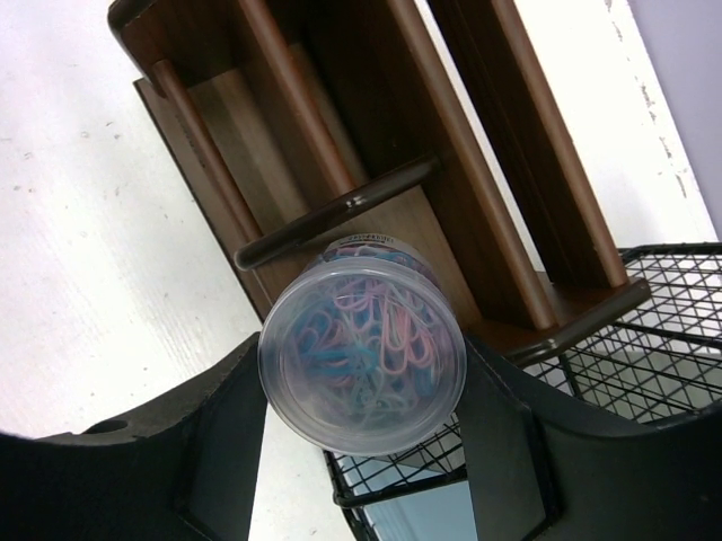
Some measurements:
Query: What is the remaining forward travel for the fingers to reach the organizer at (309, 117)?
Result: Close to 6.9 centimeters.
Query: Right or left: which way to slide the gripper toward the organizer at (309, 117)?
Result: Left, no doubt.
